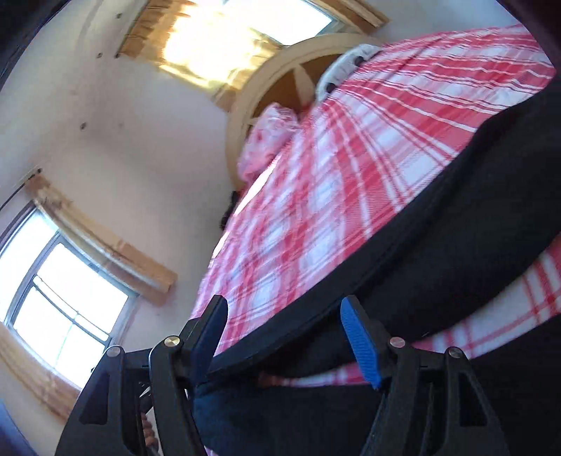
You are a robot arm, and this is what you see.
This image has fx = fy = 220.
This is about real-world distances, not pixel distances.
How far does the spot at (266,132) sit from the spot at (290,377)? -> approximately 1324 mm
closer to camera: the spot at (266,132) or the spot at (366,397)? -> the spot at (366,397)
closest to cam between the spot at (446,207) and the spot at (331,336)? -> the spot at (446,207)
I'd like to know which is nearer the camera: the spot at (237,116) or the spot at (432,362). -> the spot at (432,362)
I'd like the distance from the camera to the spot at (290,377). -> approximately 201 mm
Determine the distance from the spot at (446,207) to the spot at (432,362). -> approximately 130 mm
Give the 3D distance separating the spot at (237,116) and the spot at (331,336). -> approximately 1862 mm
